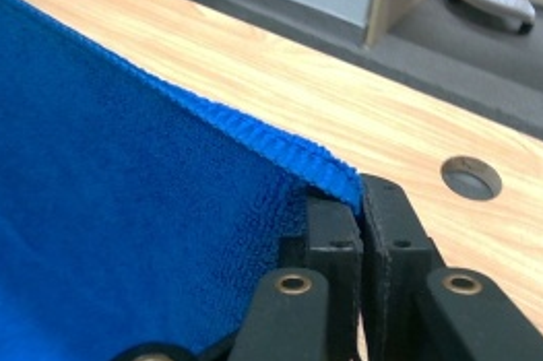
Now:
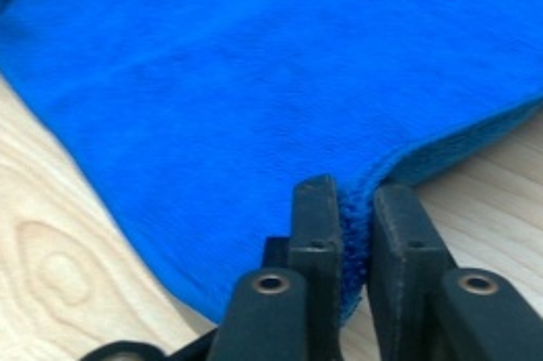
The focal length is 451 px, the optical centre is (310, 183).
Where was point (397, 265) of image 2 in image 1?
on the gripper
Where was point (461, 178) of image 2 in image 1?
out of view
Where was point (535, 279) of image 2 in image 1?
out of view
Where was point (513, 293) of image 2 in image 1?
on the gripper
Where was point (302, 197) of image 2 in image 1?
on the gripper
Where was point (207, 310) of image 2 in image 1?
out of view
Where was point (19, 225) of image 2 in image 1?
out of view
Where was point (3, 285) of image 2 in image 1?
out of view
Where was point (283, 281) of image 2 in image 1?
on the gripper
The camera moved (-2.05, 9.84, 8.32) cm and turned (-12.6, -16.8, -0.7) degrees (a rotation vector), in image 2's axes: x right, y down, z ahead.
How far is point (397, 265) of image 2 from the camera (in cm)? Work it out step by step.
Same point in image 1: it moves with the camera, so can't triangulate
Depth ~ 7.5 cm
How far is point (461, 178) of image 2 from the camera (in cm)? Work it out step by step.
Same point in image 1: out of view, so can't triangulate
Depth ~ 14.8 cm
